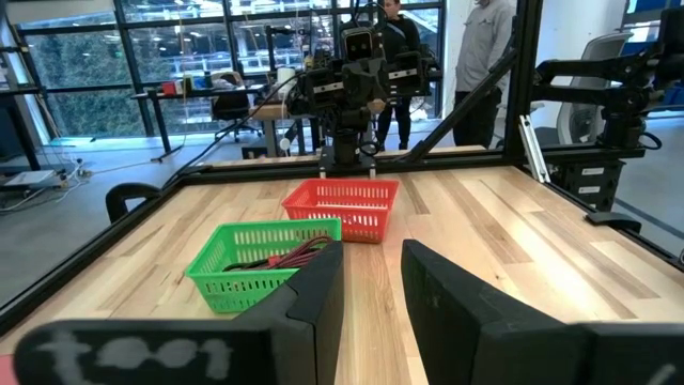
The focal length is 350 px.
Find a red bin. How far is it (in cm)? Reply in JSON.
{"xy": [326, 191], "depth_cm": 59.4}
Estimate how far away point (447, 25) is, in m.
3.757
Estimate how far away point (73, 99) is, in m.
4.197
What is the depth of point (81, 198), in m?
3.316
